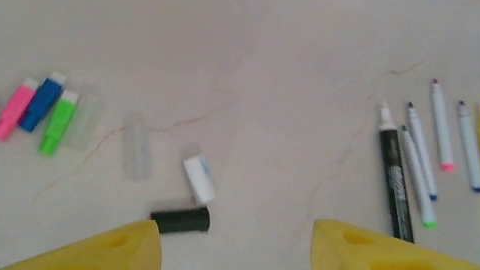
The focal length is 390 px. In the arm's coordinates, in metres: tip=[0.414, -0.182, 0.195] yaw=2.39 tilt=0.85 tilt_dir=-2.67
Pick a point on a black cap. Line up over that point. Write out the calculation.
Black cap: pixel (187, 219)
Where the gripper would land: (136, 234)
Offset right in the picture ≈ 0.031 m
Offset up in the picture ≈ 0.008 m
Picture right, in the arm's axes = (cos(yaw), sin(yaw)) = (cos(2.39), sin(2.39)) = (-0.731, 0.683)
Picture up, in the arm's axes = (-sin(yaw), cos(yaw)) = (-0.683, -0.731)
Move = offset right × picture right + offset up × picture up = 0.031 × (-0.731, 0.683) + 0.008 × (-0.683, -0.731) = (-0.028, 0.015) m
Goal = tip + move = (0.414, -0.182) + (-0.028, 0.015) = (0.386, -0.167) m
Distance to move = √((-0.028)² + 0.015²) = 0.032 m
Lined up before moving (within 0.02 m)? 0.032 ≥ 0.02, so no
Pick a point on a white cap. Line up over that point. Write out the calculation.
White cap: pixel (196, 168)
Where the gripper would land: (136, 234)
Offset right in the picture ≈ 0.036 m
Offset up in the picture ≈ 0.042 m
Picture right, in the arm's axes = (cos(yaw), sin(yaw)) = (cos(2.39), sin(2.39)) = (-0.731, 0.683)
Picture up, in the arm's axes = (-sin(yaw), cos(yaw)) = (-0.683, -0.731)
Move = offset right × picture right + offset up × picture up = 0.036 × (-0.731, 0.683) + 0.042 × (-0.683, -0.731) = (-0.055, -0.006) m
Goal = tip + move = (0.414, -0.182) + (-0.055, -0.006) = (0.359, -0.188) m
Distance to move = √((-0.055)² + (-0.006)²) = 0.055 m
Lined up before moving (within 0.02 m)? 0.055 ≥ 0.02, so no
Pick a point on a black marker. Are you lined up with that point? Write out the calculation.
Black marker: pixel (394, 174)
Where the gripper would land: (136, 234)
Offset right in the picture ≈ 0.202 m
Offset up in the picture ≈ 0.044 m
Picture right, in the arm's axes = (cos(yaw), sin(yaw)) = (cos(2.39), sin(2.39)) = (-0.731, 0.683)
Picture up, in the arm's axes = (-sin(yaw), cos(yaw)) = (-0.683, -0.731)
Move = offset right × picture right + offset up × picture up = 0.202 × (-0.731, 0.683) + 0.044 × (-0.683, -0.731) = (-0.178, 0.106) m
Goal = tip + move = (0.414, -0.182) + (-0.178, 0.106) = (0.236, -0.076) m
Distance to move = √((-0.178)² + 0.106²) = 0.207 m
Lined up (within 0.02 m)? 0.207 ≥ 0.02, so no
